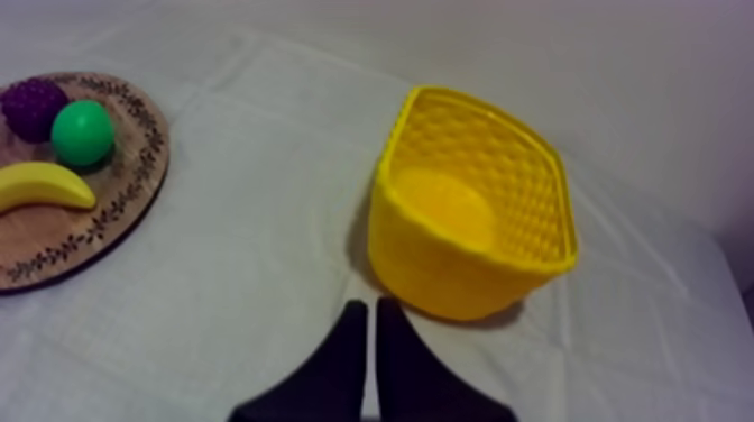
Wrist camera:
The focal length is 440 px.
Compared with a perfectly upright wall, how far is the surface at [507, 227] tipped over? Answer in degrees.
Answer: 22
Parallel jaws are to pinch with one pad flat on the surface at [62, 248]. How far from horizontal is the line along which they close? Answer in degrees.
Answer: 83
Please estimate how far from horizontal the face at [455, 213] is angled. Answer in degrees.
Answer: 2
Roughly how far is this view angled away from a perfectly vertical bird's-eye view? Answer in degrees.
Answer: 46
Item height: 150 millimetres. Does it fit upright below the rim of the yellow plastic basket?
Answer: no
